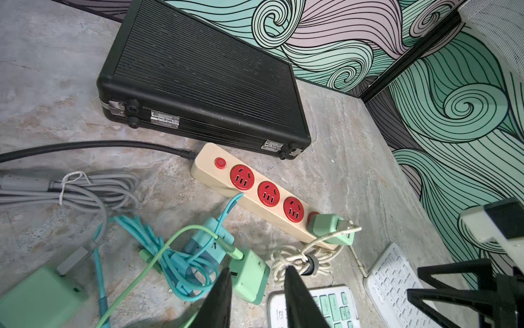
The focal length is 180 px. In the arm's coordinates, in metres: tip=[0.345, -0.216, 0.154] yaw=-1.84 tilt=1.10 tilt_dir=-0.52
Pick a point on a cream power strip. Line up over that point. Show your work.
Cream power strip: at (219, 170)
Going straight down, the gripper lands at: (202, 284)
Error right in the picture: about -0.004 m
Error up in the picture: about 0.122 m
Picture right, in the arm's axes = (cos(yaw), sin(yaw)) = (cos(-1.84), sin(-1.84)) = (-0.266, -0.964)
Picture up, in the arm's axes = (-sin(yaw), cos(yaw)) = (0.964, -0.266)
Move = error right * picture right + error up * picture up = -0.004 * (-0.266, -0.964) + 0.122 * (0.964, -0.266) = (0.119, -0.029) m
New position = tip + move = (0.345, -0.216) + (0.119, -0.029) = (0.464, -0.245) m
Distance to move = sqrt(0.119^2 + (-0.029)^2) = 0.122 m
Lined up already (within 0.02 m)? 0.122 >= 0.02, so no
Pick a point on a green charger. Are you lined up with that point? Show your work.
Green charger: at (44, 301)
Going straight down, the gripper lands at: (202, 284)
Error right in the picture: about -0.119 m
Error up in the picture: about -0.013 m
Picture right, in the arm's axes = (cos(yaw), sin(yaw)) = (cos(-1.84), sin(-1.84)) = (-0.266, -0.964)
Picture up, in the arm's axes = (-sin(yaw), cos(yaw)) = (0.964, -0.266)
Move = error right * picture right + error up * picture up = -0.119 * (-0.266, -0.964) + (-0.013) * (0.964, -0.266) = (0.019, 0.118) m
New position = tip + move = (0.345, -0.216) + (0.019, 0.118) = (0.364, -0.098) m
Distance to move = sqrt(0.019^2 + 0.118^2) = 0.120 m
Lined up (within 0.02 m)? 0.120 >= 0.02, so no
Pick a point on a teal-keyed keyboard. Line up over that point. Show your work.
Teal-keyed keyboard: at (333, 299)
Going straight down, the gripper lands at: (202, 284)
Error right in the picture: about 0.190 m
Error up in the picture: about -0.016 m
Picture right, in the arm's axes = (cos(yaw), sin(yaw)) = (cos(-1.84), sin(-1.84)) = (-0.266, -0.964)
Picture up, in the arm's axes = (-sin(yaw), cos(yaw)) = (0.964, -0.266)
Move = error right * picture right + error up * picture up = 0.190 * (-0.266, -0.964) + (-0.016) * (0.964, -0.266) = (-0.066, -0.179) m
New position = tip + move = (0.345, -0.216) + (-0.066, -0.179) = (0.279, -0.395) m
Distance to move = sqrt((-0.066)^2 + (-0.179)^2) = 0.191 m
Lined up already (within 0.02 m)? 0.191 >= 0.02, so no
